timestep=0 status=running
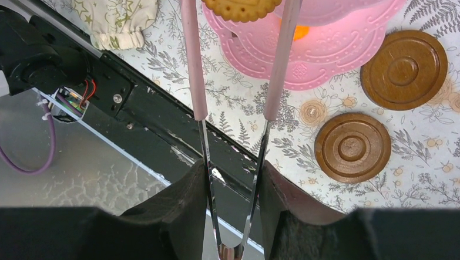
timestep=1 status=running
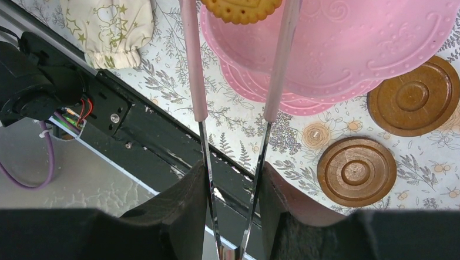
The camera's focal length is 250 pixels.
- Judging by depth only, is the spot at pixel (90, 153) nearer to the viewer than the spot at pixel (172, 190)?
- No
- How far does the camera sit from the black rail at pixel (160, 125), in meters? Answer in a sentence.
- I'd say 0.41 metres.
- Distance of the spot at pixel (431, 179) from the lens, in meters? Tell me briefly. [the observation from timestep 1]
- Roughly 0.36 metres.
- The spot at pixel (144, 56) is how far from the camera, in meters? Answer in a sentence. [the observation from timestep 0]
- It's about 0.41 metres away.
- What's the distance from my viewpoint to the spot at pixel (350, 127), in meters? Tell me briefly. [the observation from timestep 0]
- 0.37 metres.
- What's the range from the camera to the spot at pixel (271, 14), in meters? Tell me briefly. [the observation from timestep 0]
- About 0.27 metres.
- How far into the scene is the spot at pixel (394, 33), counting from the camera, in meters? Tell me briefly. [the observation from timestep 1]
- 0.14 metres, roughly.
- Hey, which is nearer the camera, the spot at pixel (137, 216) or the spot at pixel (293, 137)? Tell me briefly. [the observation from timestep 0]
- The spot at pixel (137, 216).
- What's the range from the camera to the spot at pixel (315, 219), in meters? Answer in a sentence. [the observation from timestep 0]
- The camera is 0.06 metres from the spot at pixel (315, 219).
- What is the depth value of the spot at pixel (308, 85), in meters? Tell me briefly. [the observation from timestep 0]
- Close to 0.36 metres.
